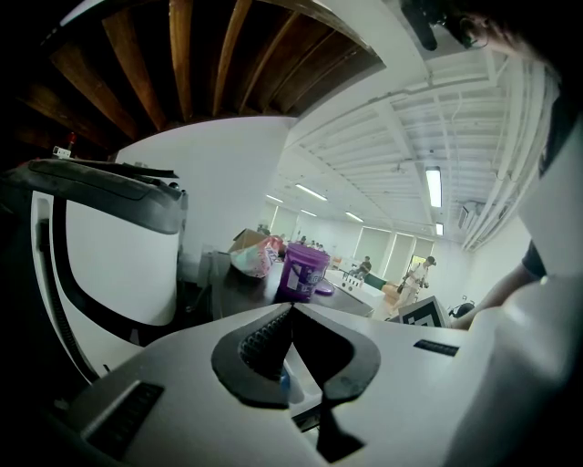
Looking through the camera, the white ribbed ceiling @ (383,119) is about 1.0 m away.
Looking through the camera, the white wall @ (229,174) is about 1.4 m away.
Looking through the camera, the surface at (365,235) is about 5.6 m away.
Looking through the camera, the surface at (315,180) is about 3.6 m away.
